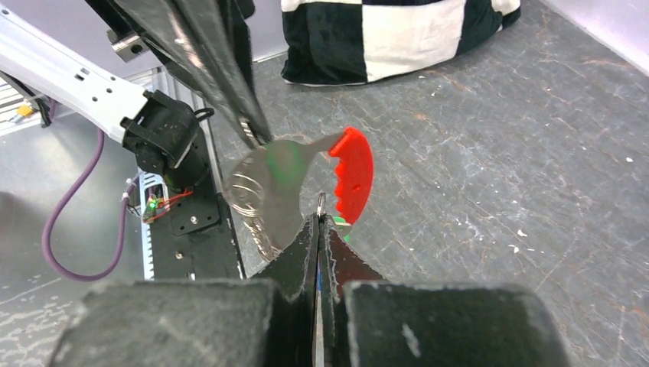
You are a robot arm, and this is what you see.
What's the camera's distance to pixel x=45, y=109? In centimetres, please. about 62.6 cm
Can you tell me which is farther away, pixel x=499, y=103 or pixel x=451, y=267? pixel x=499, y=103
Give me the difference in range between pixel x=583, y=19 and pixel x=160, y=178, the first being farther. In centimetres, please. about 8.8 cm
